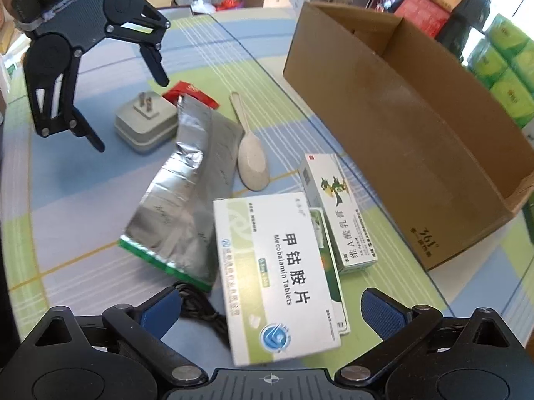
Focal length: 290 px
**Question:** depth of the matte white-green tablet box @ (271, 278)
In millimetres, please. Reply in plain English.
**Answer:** Looking through the camera, the matte white-green tablet box @ (271, 278) is about 190 millimetres away.

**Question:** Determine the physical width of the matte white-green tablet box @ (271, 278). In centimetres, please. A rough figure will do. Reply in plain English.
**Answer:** The matte white-green tablet box @ (271, 278) has a width of 7 centimetres.

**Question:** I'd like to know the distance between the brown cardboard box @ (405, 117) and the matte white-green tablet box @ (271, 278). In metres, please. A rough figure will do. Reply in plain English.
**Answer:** The Euclidean distance from the brown cardboard box @ (405, 117) to the matte white-green tablet box @ (271, 278) measures 0.19 metres.

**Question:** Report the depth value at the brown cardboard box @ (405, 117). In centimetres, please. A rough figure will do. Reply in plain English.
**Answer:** In this image, the depth of the brown cardboard box @ (405, 117) is roughly 24 centimetres.

